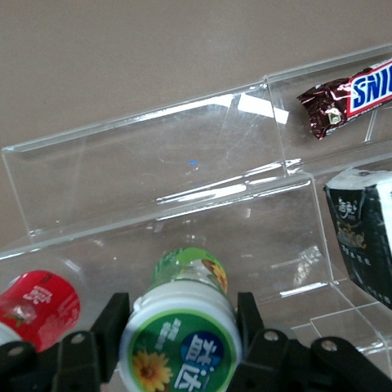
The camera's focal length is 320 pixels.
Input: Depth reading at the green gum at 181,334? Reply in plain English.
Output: Its depth is about 12.5 cm.
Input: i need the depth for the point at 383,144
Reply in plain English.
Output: About 28.5 cm from the camera.
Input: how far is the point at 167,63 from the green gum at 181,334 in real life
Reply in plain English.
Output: It's about 23.9 cm.
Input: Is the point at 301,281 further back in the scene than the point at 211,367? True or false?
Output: True.
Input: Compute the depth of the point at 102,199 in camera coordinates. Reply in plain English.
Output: 29.8 cm, roughly.
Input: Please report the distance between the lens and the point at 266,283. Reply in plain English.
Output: 29.8 cm from the camera.
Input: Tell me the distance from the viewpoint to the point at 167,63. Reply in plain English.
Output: The depth is 28.5 cm.
